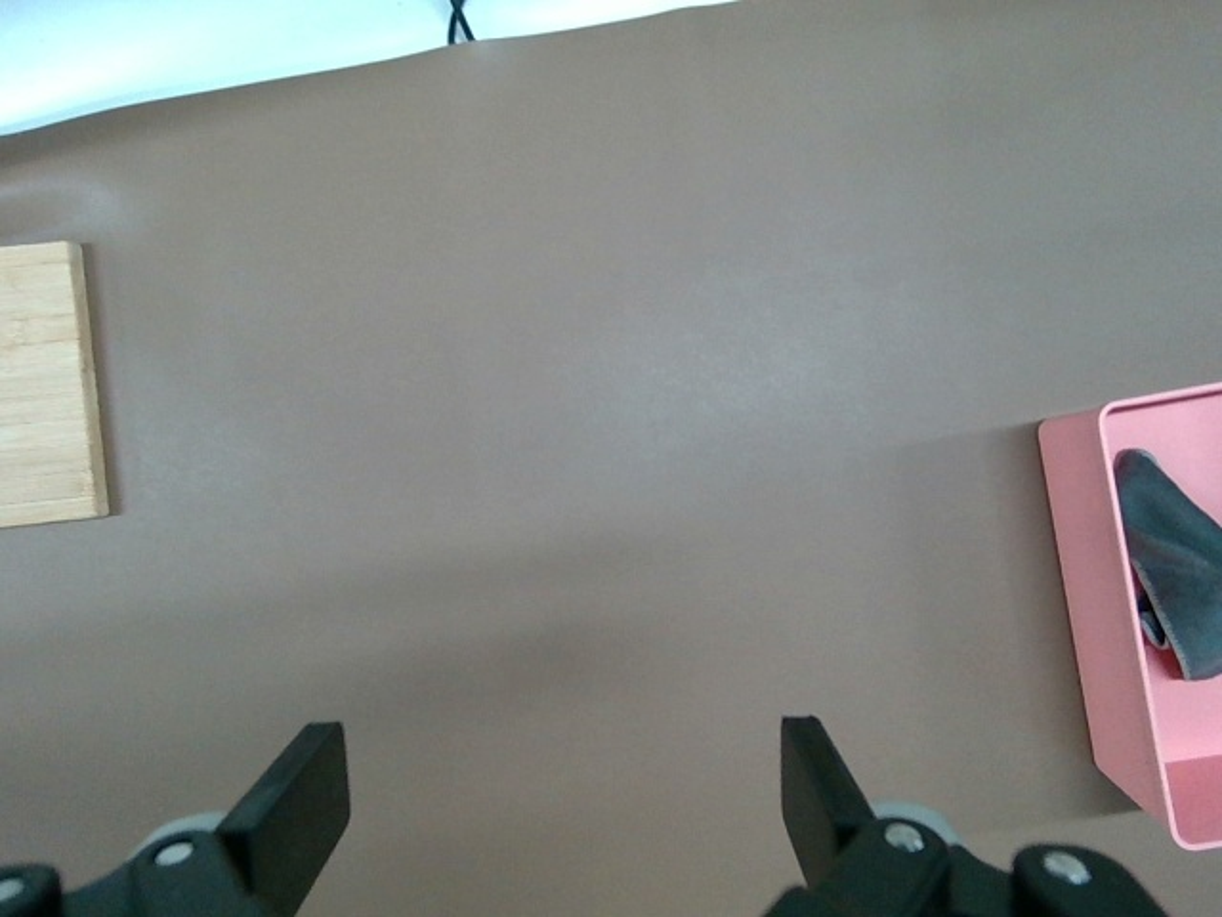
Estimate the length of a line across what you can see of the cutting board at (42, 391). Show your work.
True size ≈ 23.8 cm
Edge pixels: (29, 245), (54, 521)
Apparent size = √((54 − 29)² + (521 − 245)²) = 277 px
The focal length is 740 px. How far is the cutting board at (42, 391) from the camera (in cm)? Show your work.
Distance = focal length × true size ÷ apparent size = 740 × 23.8 ÷ 277 = 63.6 cm
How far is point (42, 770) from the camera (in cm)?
64.7
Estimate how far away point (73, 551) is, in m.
0.645
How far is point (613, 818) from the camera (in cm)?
63.0
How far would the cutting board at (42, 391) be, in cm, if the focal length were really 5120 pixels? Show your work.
Distance = focal length × true size ÷ apparent size = 5120 × 23.8 ÷ 277 = 439.9 cm
